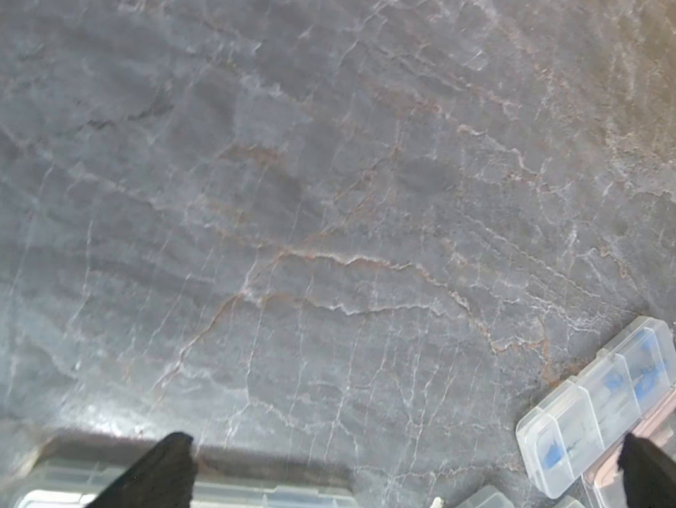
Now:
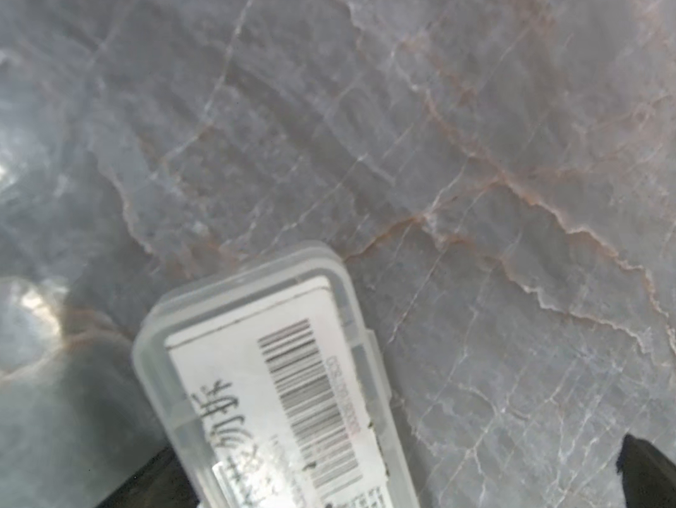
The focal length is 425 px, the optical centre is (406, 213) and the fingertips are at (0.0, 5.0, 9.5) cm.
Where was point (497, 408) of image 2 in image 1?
[342, 388]
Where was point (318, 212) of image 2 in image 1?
[172, 316]
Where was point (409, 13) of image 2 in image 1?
[188, 189]
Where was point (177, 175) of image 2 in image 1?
[79, 329]
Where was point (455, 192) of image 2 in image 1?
[257, 270]
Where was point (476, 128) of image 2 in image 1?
[256, 230]
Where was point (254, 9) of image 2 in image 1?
[94, 226]
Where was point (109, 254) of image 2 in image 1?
[52, 386]
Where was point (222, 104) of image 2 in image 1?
[93, 281]
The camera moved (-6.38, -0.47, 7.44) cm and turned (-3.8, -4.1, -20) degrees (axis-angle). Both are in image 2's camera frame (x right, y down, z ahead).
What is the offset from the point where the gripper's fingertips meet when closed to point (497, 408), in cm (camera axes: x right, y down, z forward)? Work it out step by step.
In image 1: (342, 388)
Lens distortion: small
Corrected for the turn = (342, 388) rotated by (3.8, 4.1, 20) degrees = (324, 329)
Parallax in x = 324 - 497 = -173 px
Pixels from centre = 324 - 406 = -82 px
Depth = (focal length * move right - pixels from centre * move ahead) / parallax = (425 * (-6.38) - (-82) * 7.44) / (-173) = (-2711.5 - (-610.08)) / (-173) = -2101.42 / (-173) = 12.1 cm
Right of the camera ~ 2.6 cm
Down from the camera ~ 5.2 cm
From the fingertips = (right, down, depth) - fingertips = (2.6, 5.2, 12.1) - (0.0, 5.0, 9.5) = (2.6, 0.2, 2.6) cm
Would closing now pinch that exact spot? no
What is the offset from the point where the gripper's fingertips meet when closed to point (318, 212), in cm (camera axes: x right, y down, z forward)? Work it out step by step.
In image 1: (172, 316)
Lens distortion: small
Corrected for the turn = (172, 316) rotated by (3.8, 4.1, 20) degrees = (196, 207)
Parallax in x = 196 - 318 = -122 px
Pixels from centre = 196 - 406 = -210 px
Depth = (focal length * move right - pixels from centre * move ahead) / parallax = (425 * (-6.38) - (-210) * 7.44) / (-122) = (-2711.5 - (-1562.4)) / (-122) = -1149.1 / (-122) = 9.4 cm
Right of the camera = (x - centre x) * depth / focal length = (318 - 406) * 9.4 / 425 = -1.9 cm
Down from the camera = (y - centre y) * depth / focal length = (212 - 213) * 9.4 / 425 = 0.0 cm
From the fingertips = (right, down, depth) - fingertips = (-1.9, 0.0, 9.4) - (0.0, 5.0, 9.5) = (-1.9, -5.0, -0.1) cm
Would closing now pinch that exact spot? no
